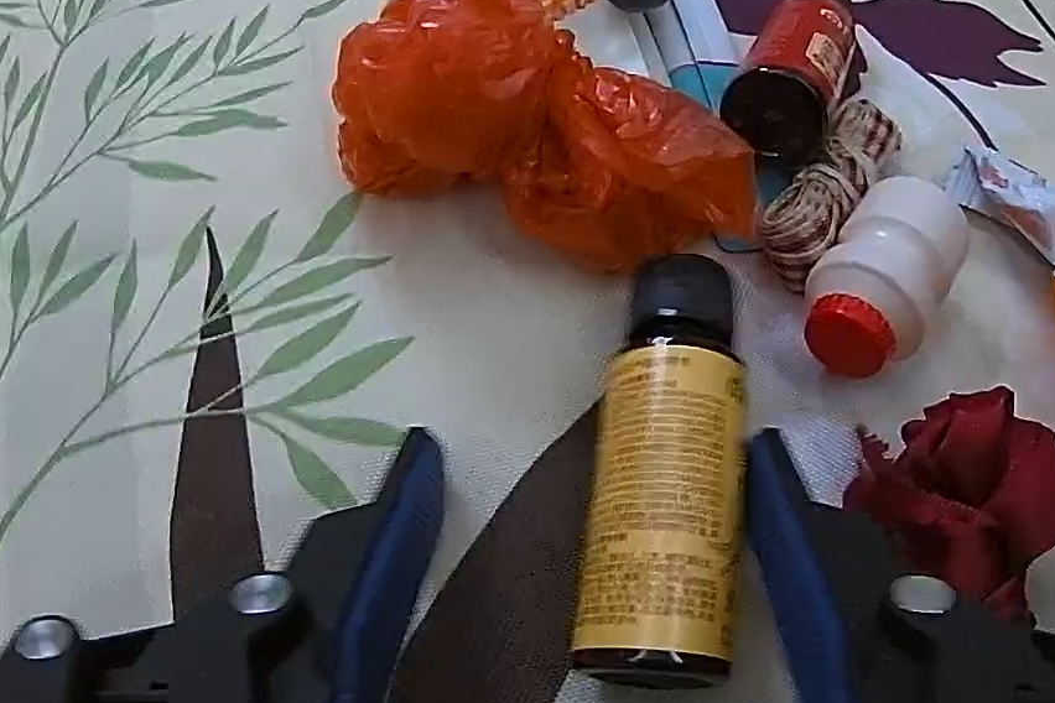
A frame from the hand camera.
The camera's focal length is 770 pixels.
1. Is the yellow-labelled brown bottle nearer the camera than the red-orange bag at (460,84), or is it the reverse?
yellow-labelled brown bottle
2. Tell me if the yellow-labelled brown bottle is wider than 0.9 cm. (yes/no)
Yes.
3. What distance separates the red-orange bag at (460,84) from the yellow-labelled brown bottle at (659,547), in cm? Leave out the unit.
7.9
4. In this picture, how far from the camera is the dark red cloth at (982,491), in cm? Leave out the unit.
10.4
